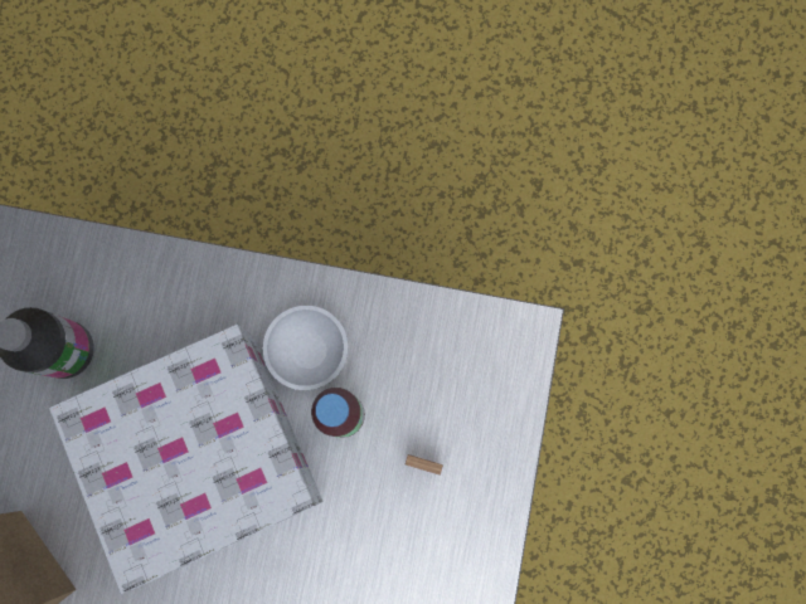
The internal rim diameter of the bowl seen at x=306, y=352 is 0.080 meters.
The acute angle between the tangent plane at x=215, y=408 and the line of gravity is 90 deg.
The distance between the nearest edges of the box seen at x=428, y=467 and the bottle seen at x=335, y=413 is 0.057 meters.
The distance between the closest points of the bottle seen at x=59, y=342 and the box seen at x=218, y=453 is 0.037 meters.
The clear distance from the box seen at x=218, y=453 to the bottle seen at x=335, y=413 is 0.030 meters.
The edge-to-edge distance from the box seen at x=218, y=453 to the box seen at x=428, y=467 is 0.094 meters.
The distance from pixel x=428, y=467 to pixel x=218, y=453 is 0.207 meters.
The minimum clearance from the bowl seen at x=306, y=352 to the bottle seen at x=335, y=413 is 0.010 meters.
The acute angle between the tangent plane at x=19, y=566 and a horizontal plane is 90 deg.
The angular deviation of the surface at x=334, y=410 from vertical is 90 deg.
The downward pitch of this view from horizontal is 81 deg.
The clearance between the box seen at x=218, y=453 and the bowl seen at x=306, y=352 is 0.005 meters.
